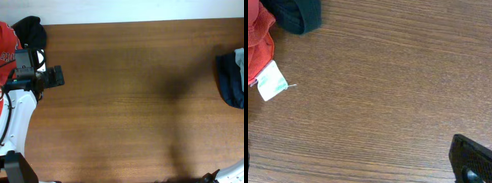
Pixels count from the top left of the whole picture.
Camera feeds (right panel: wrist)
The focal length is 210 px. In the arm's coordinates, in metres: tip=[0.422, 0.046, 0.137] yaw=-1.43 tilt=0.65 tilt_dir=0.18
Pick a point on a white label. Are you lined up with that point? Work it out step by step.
White label: at (272, 80)
Where the gripper would land, going straight down: (351, 126)
Gap right in the picture ≈ -0.095 m
Gap up in the picture ≈ 0.052 m
Picture right, in the arm's axes = (cos(yaw), sin(yaw)) = (cos(-1.43), sin(-1.43)) = (0.140, -0.990)
Picture up, in the arm's axes = (-sin(yaw), cos(yaw)) = (0.990, 0.140)
Move = gap right · picture right + gap up · picture up = -0.095 · (0.140, -0.990) + 0.052 · (0.990, 0.140) = (0.038, 0.101) m
Goal = tip + move = (0.422, 0.046) + (0.038, 0.101) = (0.460, 0.147) m
Distance to move = √(0.038² + 0.101²) = 0.108 m
Lined up (within 0.02 m)? 0.108 ≥ 0.02, so no
